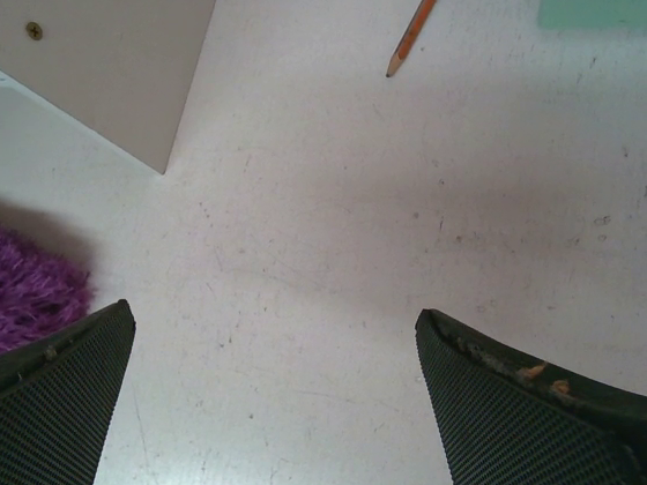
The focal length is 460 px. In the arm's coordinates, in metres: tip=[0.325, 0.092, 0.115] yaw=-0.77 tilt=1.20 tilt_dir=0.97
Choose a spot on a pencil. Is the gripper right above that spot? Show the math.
Pencil: pixel (424, 9)
Where the gripper would land: (352, 349)
Error right in the image ≈ 0.053 m
Error up in the image ≈ 0.194 m
Image right, in the arm's axes = (cos(yaw), sin(yaw)) = (cos(-0.77), sin(-0.77)) = (0.718, -0.696)
Image up, in the arm's axes = (-sin(yaw), cos(yaw)) = (0.696, 0.718)
Move = error right · image right + error up · image up = 0.053 · (0.718, -0.696) + 0.194 · (0.696, 0.718) = (0.173, 0.102) m
New position = tip + move = (0.325, 0.092) + (0.173, 0.102) = (0.498, 0.194) m
Distance to move = √(0.173² + 0.102²) = 0.201 m
Lined up (within 0.02 m)? 0.201 ≥ 0.02, so no
